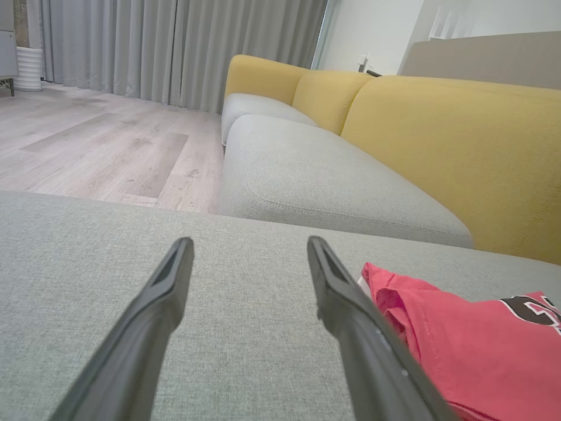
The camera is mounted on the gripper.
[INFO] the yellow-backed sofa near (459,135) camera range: 87.1 centimetres
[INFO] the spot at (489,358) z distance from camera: 19.2 centimetres
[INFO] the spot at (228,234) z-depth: 32.4 centimetres
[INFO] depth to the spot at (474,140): 82.2 centimetres
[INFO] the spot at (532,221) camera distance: 66.2 centimetres
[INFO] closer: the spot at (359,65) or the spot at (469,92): the spot at (469,92)
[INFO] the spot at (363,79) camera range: 159.3 centimetres
